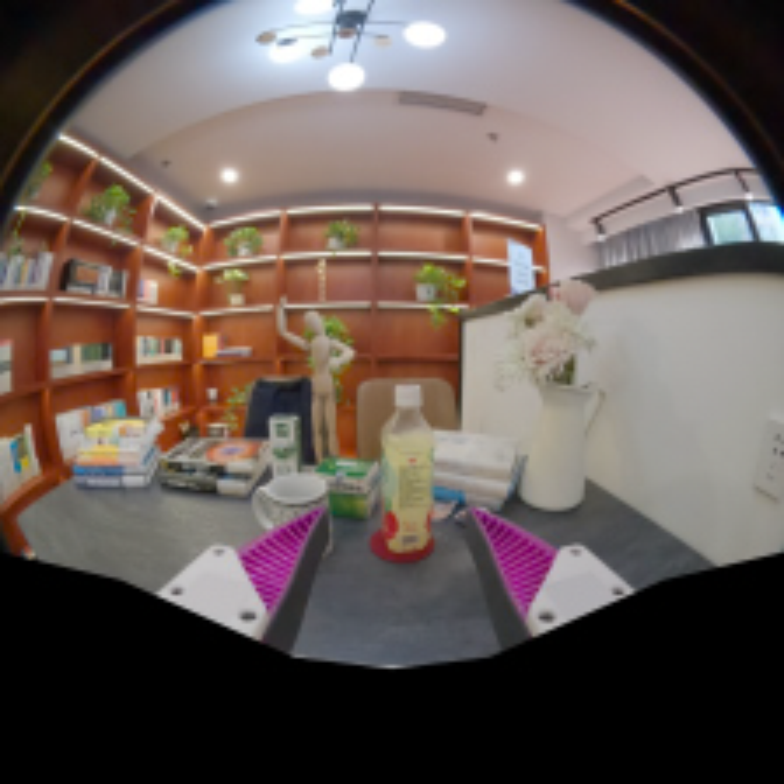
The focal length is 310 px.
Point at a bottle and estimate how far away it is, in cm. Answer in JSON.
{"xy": [404, 533], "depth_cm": 33.9}
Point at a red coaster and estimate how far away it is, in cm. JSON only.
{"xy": [376, 544], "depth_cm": 37.8}
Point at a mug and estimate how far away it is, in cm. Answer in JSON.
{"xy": [281, 509], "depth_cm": 31.6}
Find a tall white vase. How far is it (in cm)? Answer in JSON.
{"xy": [554, 474], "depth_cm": 42.3}
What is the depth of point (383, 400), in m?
1.164
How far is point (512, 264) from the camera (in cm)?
93.0
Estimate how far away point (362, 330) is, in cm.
252.7
